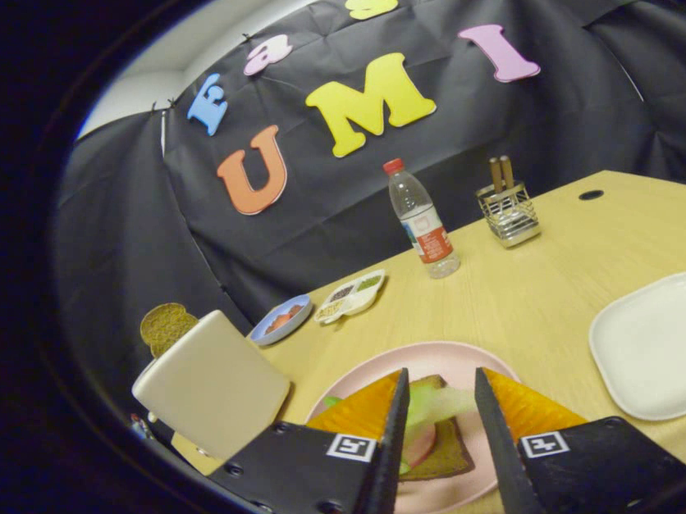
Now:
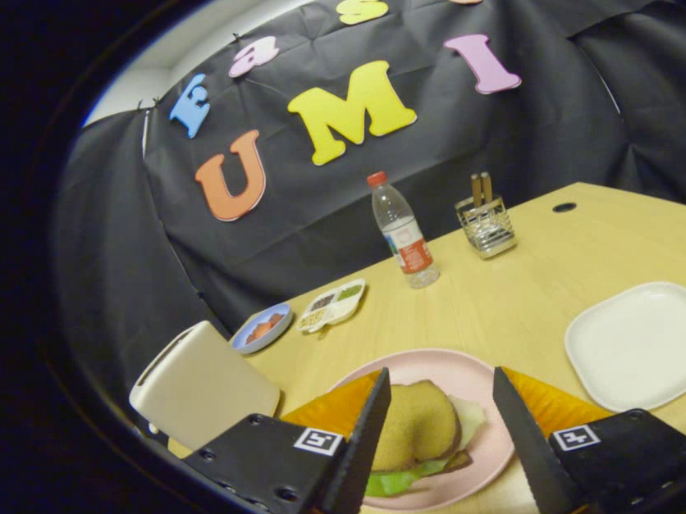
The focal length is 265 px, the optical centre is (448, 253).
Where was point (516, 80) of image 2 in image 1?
[535, 68]
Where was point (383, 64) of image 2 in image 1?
[399, 56]
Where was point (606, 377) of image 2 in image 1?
[631, 374]
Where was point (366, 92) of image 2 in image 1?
[383, 84]
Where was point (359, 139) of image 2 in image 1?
[378, 130]
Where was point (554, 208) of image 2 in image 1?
[580, 196]
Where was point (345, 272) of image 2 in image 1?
[367, 263]
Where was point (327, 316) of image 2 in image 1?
[345, 306]
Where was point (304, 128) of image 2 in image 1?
[323, 121]
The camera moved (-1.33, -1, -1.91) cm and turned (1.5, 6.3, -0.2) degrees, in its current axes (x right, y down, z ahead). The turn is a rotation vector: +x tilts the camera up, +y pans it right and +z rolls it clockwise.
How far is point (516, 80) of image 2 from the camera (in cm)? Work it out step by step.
Match in image 1: (535, 68)
Lens distortion: too large to triangulate
Estimated depth ≈ 69.2 cm
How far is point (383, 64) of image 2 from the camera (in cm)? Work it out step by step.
Match in image 1: (399, 56)
Lens distortion: too large to triangulate
Estimated depth ≈ 63.1 cm
